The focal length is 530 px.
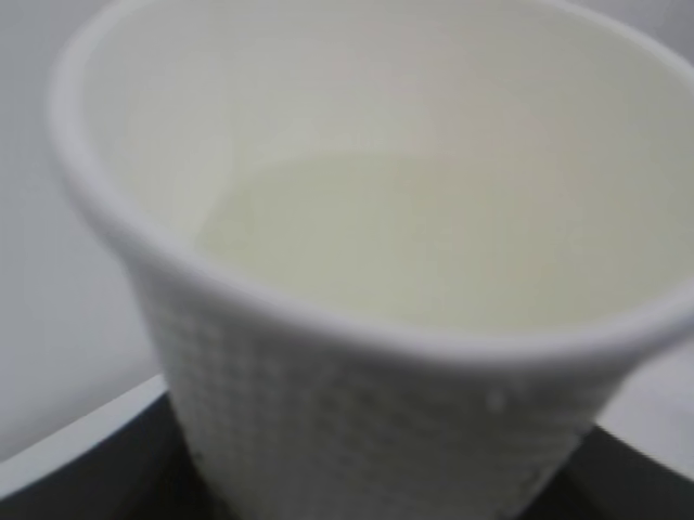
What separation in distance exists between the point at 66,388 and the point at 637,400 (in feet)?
1.23

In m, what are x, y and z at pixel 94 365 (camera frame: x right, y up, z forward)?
(-0.170, -0.083, 0.362)

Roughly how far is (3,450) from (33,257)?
13.4cm

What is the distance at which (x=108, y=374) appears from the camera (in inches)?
14.72

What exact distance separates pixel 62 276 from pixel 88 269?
15 mm

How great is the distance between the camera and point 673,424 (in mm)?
338

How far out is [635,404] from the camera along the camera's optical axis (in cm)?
34.8

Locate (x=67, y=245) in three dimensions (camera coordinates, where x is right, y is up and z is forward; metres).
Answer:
(-0.162, -0.002, 0.313)

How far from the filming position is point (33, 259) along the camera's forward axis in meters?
0.30

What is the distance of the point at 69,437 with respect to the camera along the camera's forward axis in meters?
0.35

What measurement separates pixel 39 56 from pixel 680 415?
42.3 cm

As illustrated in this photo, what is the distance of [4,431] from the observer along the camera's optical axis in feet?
1.10

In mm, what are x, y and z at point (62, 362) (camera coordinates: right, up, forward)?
(-182, -77, 344)

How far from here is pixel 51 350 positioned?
0.34 meters

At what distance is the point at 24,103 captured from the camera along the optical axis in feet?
0.87

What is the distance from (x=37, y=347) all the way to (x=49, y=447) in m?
0.07

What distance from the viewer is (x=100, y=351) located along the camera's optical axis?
36.1 cm
